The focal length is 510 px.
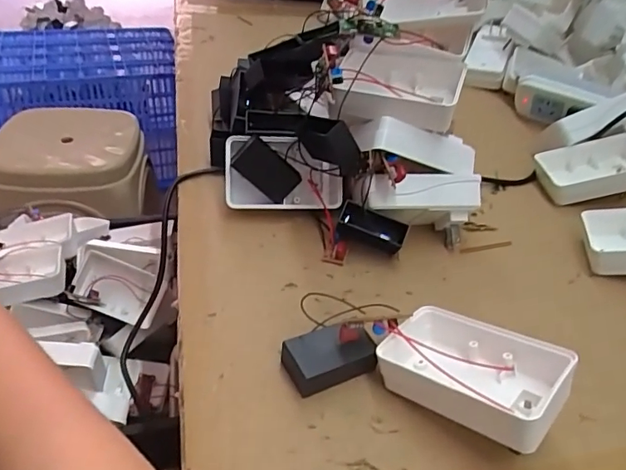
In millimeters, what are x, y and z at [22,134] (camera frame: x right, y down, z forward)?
(-587, -202, 1023)

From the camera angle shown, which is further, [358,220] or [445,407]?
[358,220]

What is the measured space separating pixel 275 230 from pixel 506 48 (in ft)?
1.43

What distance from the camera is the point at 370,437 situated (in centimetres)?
26.3

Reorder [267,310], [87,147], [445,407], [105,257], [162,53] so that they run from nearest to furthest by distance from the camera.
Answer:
1. [445,407]
2. [267,310]
3. [105,257]
4. [87,147]
5. [162,53]

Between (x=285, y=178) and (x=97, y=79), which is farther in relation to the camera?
(x=97, y=79)

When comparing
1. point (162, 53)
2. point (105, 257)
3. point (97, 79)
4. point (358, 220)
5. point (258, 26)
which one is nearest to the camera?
point (358, 220)

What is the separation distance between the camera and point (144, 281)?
0.55 meters

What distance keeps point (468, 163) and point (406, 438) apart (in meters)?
0.20

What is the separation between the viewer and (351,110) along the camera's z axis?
364 mm

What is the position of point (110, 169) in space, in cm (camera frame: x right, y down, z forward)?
(-39.6, -12.8, 99.3)

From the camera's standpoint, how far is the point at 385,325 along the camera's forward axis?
0.29 meters

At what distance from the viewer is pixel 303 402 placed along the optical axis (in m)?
0.28

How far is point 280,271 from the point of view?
1.165 ft

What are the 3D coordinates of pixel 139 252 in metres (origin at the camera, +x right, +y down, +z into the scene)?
(-0.190, 0.019, 0.553)

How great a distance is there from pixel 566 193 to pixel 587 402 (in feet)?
0.71

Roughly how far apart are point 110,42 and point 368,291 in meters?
1.71

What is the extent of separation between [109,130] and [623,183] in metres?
0.97

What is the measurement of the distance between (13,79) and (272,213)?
1486 mm

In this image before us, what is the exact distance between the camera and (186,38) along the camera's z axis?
0.72 meters

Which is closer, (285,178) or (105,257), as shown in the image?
(285,178)

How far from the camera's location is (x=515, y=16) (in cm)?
60.9

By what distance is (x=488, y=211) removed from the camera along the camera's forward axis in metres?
0.45
